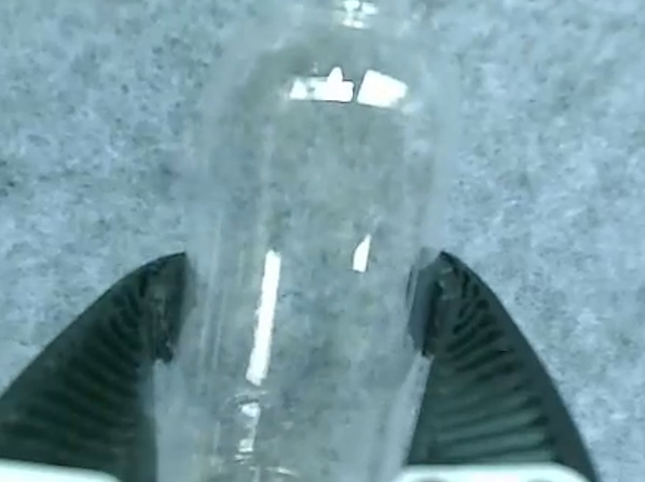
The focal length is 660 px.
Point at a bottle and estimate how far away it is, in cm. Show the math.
Pixel: (322, 146)
Endpoints: (197, 185), (440, 217)
Span in the image = √((440 - 197)² + (217 - 185)²) = 245 px
Physical span ≈ 4.6 cm
Distance = focal length · physical span / span in the image = 660 · 4.6 / 245 = 12.4 cm
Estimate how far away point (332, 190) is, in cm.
11.5
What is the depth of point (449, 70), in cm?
12.1
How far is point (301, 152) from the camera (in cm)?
11.3
